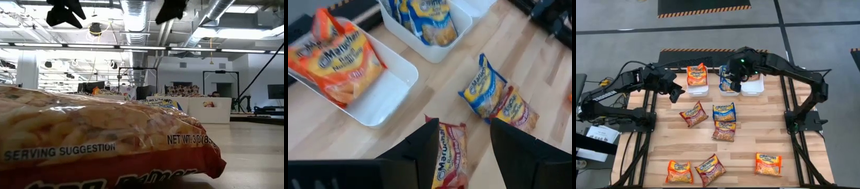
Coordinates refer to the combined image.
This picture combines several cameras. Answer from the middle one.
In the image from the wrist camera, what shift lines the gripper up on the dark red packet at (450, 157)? Left by 0.3 inches; down by 6.1 inches
